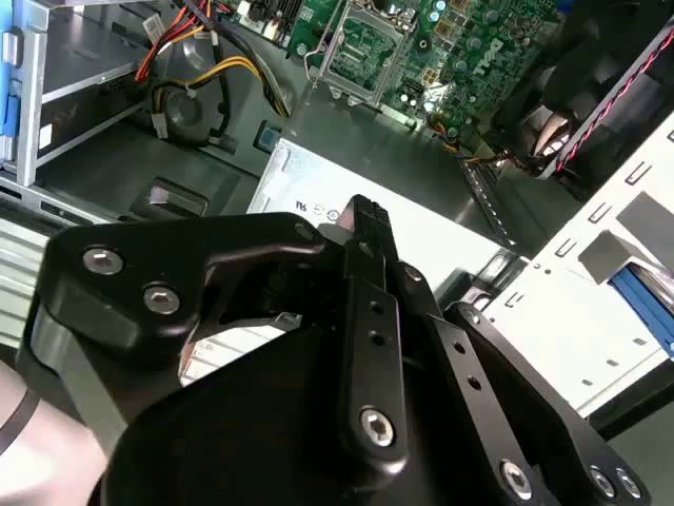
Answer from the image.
### What's the 3D distance the blue strip at (649,305) to the surface at (552,274)? Roughly is fine.
About 184 millimetres, straight-line.

### I'd like the distance from the camera to the surface at (552,274). Roughly is fine.
211 millimetres or so.

### Compute the depth of the blue strip at (649,305) in camera coordinates. Roughly is fine.
Looks like 327 millimetres.

